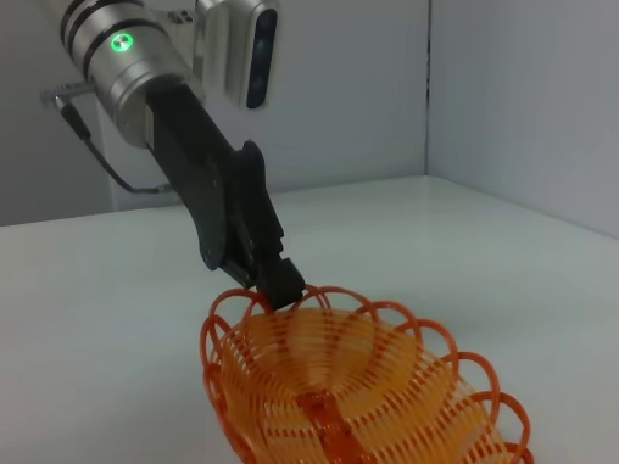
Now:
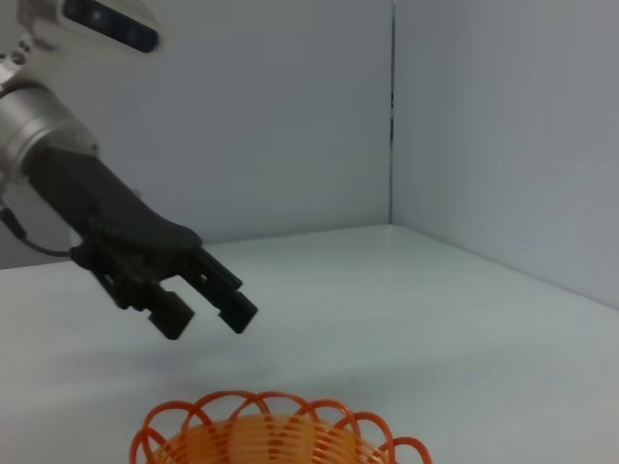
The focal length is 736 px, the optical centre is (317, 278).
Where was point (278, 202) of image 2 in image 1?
[313, 154]
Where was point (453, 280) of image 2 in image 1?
[492, 228]
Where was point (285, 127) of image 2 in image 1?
[320, 77]
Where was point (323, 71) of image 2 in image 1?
[358, 19]
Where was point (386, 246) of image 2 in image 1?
[423, 197]
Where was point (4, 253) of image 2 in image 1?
[44, 208]
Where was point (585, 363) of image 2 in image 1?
out of view
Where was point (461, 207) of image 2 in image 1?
[499, 156]
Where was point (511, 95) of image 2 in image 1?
[552, 38]
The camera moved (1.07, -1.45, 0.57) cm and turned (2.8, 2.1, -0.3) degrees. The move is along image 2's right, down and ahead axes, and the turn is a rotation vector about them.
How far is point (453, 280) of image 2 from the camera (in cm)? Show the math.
Same point in image 1: (492, 228)
Lens distortion: small
With the camera's turn undone = (492, 228) rotated by (-2.8, -2.1, 0.3) degrees = (464, 265)
Disparity in y = 265 − 280 = -15 px
Pixels from centre = 265 − 278 = -13 px
Depth = (focal length × move down − pixels from centre × move ahead) / disparity = (736 × (-1.45) − (-13) × 0.57) / (-15) = (-1067.2 − (-7.41)) / (-15) = -1059.79 / (-15) = 70.7 cm
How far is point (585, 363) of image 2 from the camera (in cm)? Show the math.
Same point in image 1: out of view, so can't triangulate
Depth ≈ 51.9 cm
